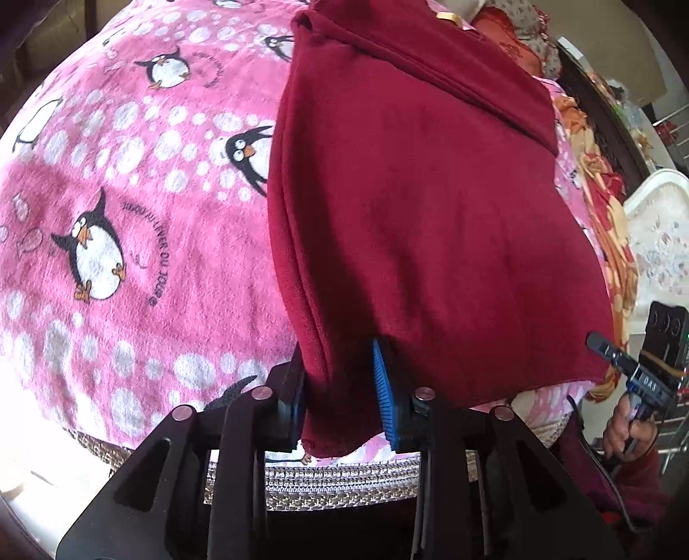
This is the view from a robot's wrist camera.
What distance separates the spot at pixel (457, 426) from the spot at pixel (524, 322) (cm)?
15.7 cm
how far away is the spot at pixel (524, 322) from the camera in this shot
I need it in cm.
17.3 cm
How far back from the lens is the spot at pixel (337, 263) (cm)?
12.8 cm
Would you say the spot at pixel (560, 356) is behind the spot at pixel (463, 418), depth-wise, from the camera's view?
yes
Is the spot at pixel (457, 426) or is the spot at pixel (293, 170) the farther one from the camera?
the spot at pixel (293, 170)
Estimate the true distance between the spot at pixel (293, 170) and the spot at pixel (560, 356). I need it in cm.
27.0 cm
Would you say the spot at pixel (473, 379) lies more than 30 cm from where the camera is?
no
